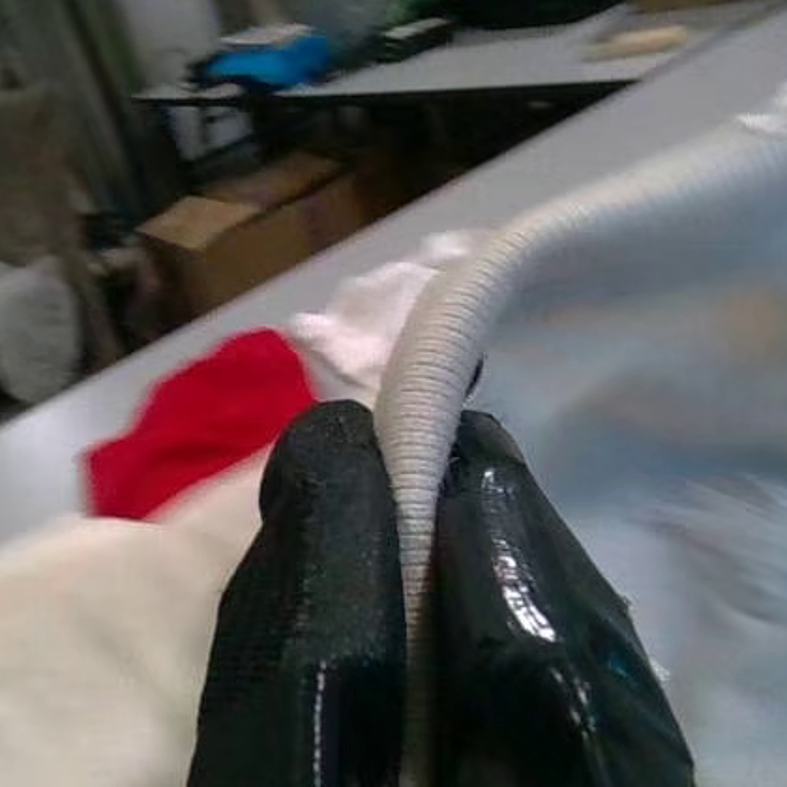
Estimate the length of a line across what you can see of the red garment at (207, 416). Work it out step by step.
Physical span ≈ 15.7 cm
Opposite edges: (90, 491), (298, 360)
Span in pixels = sqrt((298 - 90)^2 + (491 - 360)^2) = 246 px
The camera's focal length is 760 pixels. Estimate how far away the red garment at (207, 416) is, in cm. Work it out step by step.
Depth = focal length * physical span / span in pixels = 760 * 15.7 / 246 = 48.5 cm
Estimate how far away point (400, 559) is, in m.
0.066
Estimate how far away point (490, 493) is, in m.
0.069
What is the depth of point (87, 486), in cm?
46.3
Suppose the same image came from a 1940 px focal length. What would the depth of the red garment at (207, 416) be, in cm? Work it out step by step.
Depth = focal length * physical span / span in pixels = 1940 * 15.7 / 246 = 123.8 cm
